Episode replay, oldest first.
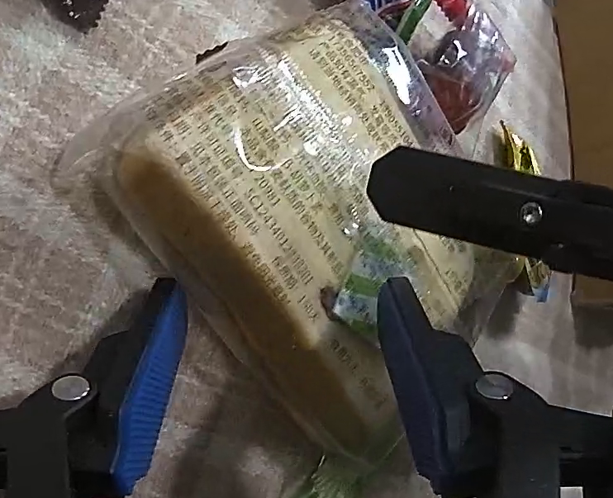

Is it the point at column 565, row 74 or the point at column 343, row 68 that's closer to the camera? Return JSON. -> {"answer": "point at column 343, row 68"}
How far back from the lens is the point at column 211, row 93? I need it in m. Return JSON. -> {"answer_m": 0.109}
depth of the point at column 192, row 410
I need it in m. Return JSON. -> {"answer_m": 0.134}
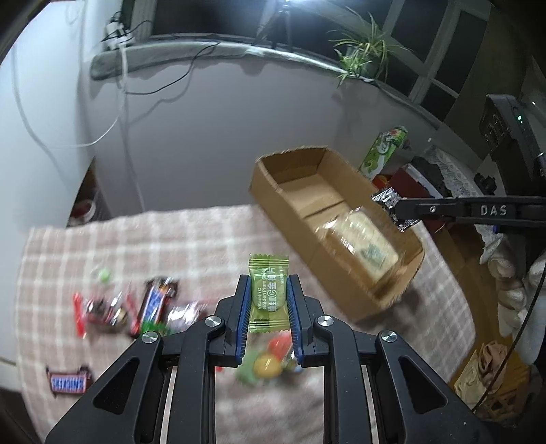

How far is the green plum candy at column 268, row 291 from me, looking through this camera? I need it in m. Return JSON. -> {"answer_m": 0.114}
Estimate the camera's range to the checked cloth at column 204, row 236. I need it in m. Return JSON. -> {"answer_m": 0.263}
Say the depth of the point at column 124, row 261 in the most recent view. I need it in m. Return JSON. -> {"answer_m": 0.211}
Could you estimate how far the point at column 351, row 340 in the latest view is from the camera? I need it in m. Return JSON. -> {"answer_m": 0.065}
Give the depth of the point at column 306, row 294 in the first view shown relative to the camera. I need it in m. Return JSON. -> {"answer_m": 0.121}
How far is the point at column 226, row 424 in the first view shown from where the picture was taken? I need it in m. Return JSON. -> {"answer_m": 0.141}
